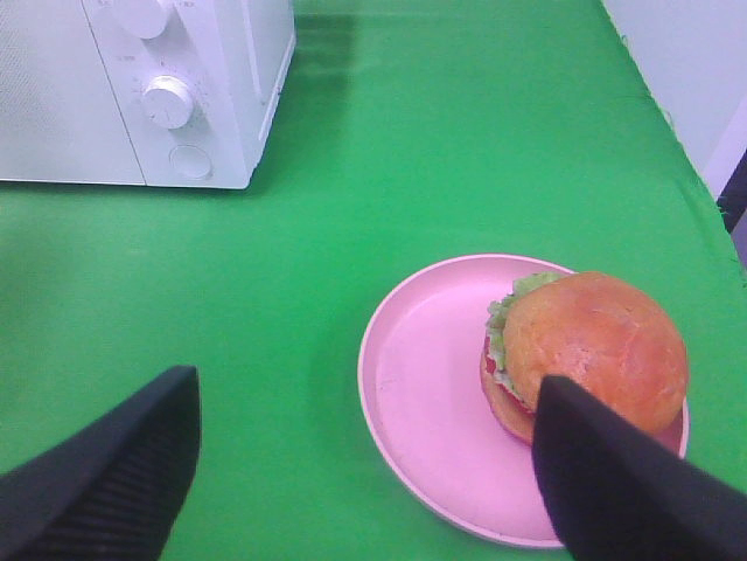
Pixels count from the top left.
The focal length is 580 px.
Distance from the claw tips to the pink plate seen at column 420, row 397 is estimated at 27.7cm.
Along the tool axis, the burger sits beyond the tool tip by 17.0cm.
In the eye-in-hand camera, the up/down gap between the gripper's aim and the microwave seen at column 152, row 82 is 3.8cm up.
The microwave appears at a camera distance of 45.1cm.
